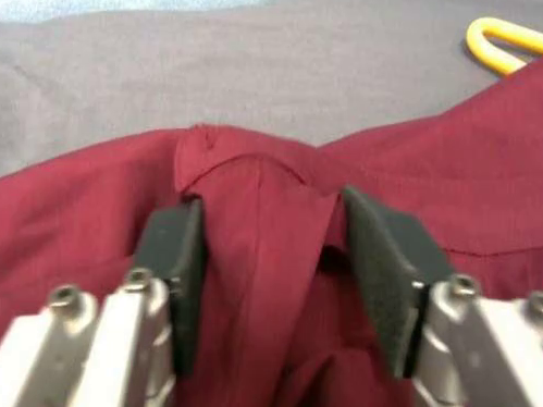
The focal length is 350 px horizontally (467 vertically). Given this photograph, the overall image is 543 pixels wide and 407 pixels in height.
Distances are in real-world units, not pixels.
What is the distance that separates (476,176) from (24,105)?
279 mm

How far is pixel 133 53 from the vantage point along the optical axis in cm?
27.6

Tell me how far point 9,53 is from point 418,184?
0.298 m

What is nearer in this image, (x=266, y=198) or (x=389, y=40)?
(x=266, y=198)

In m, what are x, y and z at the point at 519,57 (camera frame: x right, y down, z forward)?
(0.200, -0.089, 0.303)

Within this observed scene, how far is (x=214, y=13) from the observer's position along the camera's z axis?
0.331m

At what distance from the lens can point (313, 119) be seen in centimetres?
25.0

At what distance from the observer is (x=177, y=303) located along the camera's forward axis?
0.294ft

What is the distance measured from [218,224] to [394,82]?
214 mm

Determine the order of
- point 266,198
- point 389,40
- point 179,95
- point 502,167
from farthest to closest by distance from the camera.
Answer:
1. point 389,40
2. point 179,95
3. point 502,167
4. point 266,198

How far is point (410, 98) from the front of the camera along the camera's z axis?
0.904ft

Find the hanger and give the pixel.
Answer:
(480, 39)

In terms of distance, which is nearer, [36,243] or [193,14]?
[36,243]

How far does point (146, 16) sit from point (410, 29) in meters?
0.243

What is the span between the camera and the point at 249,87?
0.869 ft

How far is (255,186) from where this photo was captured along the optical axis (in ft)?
0.412

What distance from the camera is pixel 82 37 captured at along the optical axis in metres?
0.283

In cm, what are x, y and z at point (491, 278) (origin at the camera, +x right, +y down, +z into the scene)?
(9.1, 2.3, 15.4)
